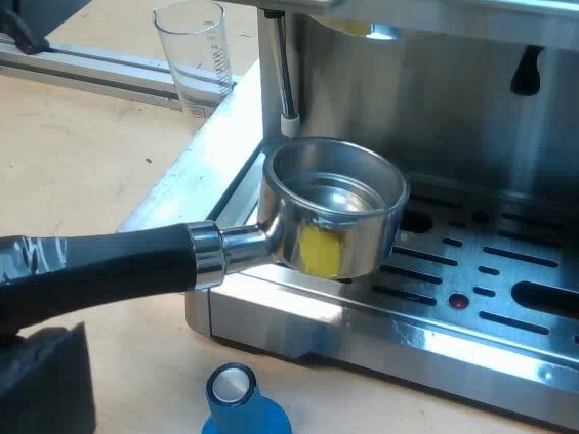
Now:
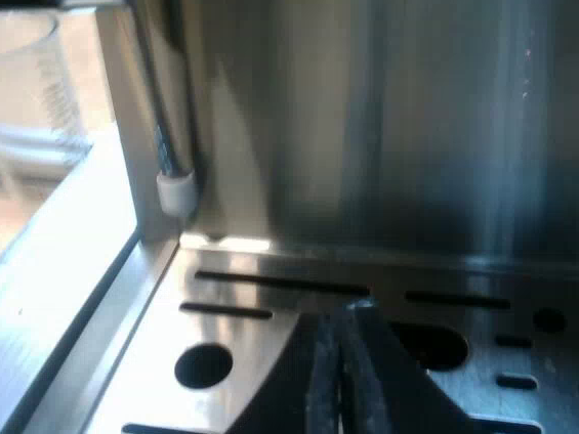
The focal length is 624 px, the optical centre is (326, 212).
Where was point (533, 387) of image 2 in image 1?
[460, 245]
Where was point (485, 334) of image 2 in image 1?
[444, 219]
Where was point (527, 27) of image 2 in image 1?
[480, 62]
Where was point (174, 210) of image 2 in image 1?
[288, 133]
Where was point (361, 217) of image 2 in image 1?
[389, 149]
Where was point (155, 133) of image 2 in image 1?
[282, 93]
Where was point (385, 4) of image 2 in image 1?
[409, 43]
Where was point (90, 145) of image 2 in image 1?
[234, 83]
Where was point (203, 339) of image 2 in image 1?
hidden
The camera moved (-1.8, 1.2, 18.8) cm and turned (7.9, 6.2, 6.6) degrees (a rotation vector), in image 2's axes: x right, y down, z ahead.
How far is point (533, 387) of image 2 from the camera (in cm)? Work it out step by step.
In image 1: (460, 245)
Lens distortion: small
Without the rotation = (460, 245) rotated by (-7.9, -6.2, -6.6) degrees = (400, 319)
Disparity in x = 400 − 533 = -133 px
Pixels from centre = 400 − 326 = 74 px
Depth = (focal length × move right − pixels from centre × move ahead) / disparity = (624 × (-1.8) − 74 × 18.8) / (-133) = (-1123.2 − 1391.2) / (-133) = -2514.4 / (-133) = 18.9 cm
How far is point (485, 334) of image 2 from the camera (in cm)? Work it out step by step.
In image 1: (444, 219)
Lens distortion: small
Without the rotation = (444, 219) rotated by (-7.9, -6.2, -6.6) degrees = (381, 295)
Disparity in x = 381 − 485 = -104 px
Pixels from centre = 381 − 326 = 55 px
Depth = (focal length × move right − pixels from centre × move ahead) / disparity = (624 × (-1.8) − 55 × 18.8) / (-104) = (-1123.2 − 1034) / (-104) = -2157.2 / (-104) = 20.7 cm
